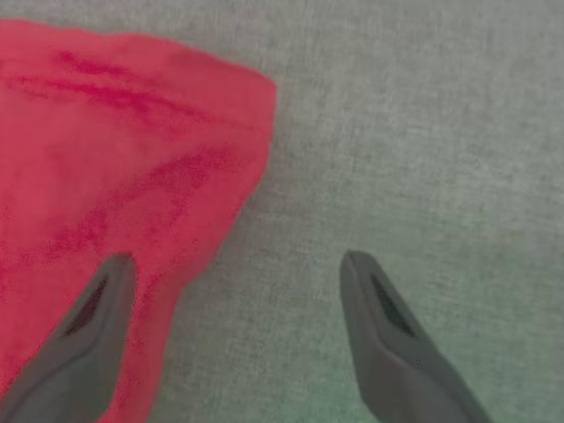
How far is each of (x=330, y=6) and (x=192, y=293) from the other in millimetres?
99

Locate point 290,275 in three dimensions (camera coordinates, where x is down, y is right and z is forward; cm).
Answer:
(1.8, 0.2, 14.5)

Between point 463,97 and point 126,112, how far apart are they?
0.10 m

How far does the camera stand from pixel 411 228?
0.15 meters

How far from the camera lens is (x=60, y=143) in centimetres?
15.2

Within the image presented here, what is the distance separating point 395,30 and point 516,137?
5.0 cm

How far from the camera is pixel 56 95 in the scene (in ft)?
0.51

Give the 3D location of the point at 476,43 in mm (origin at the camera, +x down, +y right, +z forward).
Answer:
(-53, 61, 164)

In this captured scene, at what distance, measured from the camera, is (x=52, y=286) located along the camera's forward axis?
0.448 feet

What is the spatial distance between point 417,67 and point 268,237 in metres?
0.07

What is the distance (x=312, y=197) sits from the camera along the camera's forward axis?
0.15 metres

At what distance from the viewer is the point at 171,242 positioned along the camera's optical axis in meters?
0.14

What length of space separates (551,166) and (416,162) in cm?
4.1

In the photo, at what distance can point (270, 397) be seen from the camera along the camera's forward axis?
138 mm

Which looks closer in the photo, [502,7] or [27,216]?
[27,216]

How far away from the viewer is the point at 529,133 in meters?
0.16

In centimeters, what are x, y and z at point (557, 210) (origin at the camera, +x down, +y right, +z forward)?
(0.0, 8.1, 15.8)

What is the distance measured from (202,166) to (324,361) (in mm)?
66

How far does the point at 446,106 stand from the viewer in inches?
6.35

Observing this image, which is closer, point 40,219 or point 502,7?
point 40,219
